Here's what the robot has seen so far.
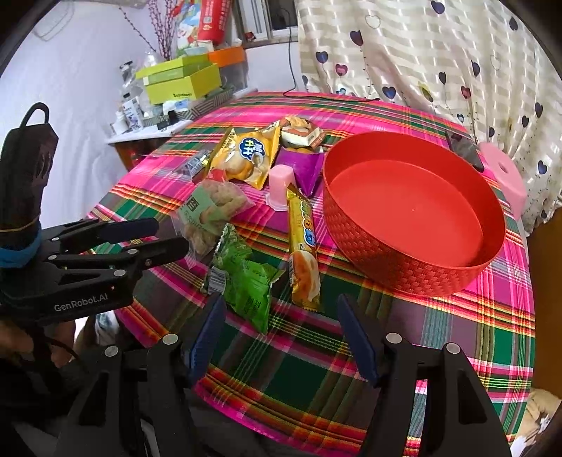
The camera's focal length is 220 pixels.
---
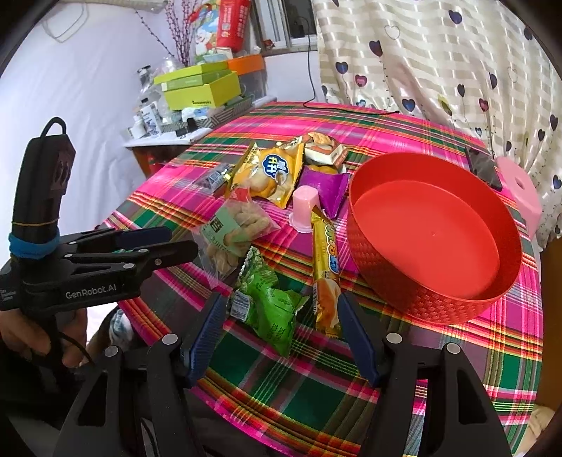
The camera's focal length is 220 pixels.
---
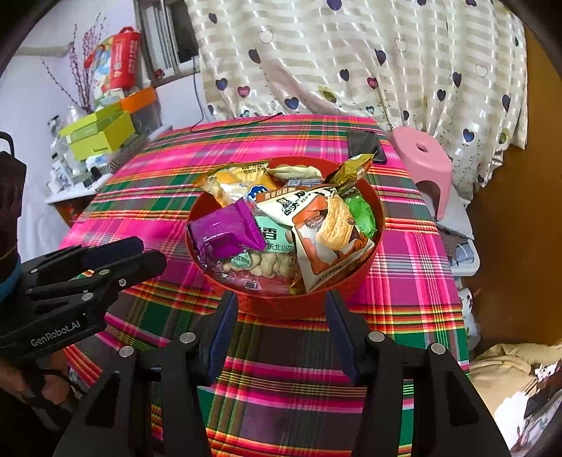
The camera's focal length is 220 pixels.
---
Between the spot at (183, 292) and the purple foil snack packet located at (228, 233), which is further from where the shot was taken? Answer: the spot at (183, 292)
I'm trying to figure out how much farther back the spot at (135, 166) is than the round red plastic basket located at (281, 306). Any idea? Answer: about 340 millimeters
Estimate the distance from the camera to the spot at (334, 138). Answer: about 455 millimeters
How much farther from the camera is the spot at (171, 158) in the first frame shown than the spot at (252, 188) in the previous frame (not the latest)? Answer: 116 millimeters
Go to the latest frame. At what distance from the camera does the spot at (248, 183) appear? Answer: about 244 millimeters
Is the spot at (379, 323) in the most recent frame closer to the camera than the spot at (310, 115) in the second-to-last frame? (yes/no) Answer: yes
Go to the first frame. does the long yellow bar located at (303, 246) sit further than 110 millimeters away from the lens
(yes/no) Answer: yes
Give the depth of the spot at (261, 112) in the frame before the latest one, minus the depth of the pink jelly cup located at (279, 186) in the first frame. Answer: 381 millimeters
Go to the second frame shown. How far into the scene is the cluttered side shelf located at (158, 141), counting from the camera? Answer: about 680 millimeters
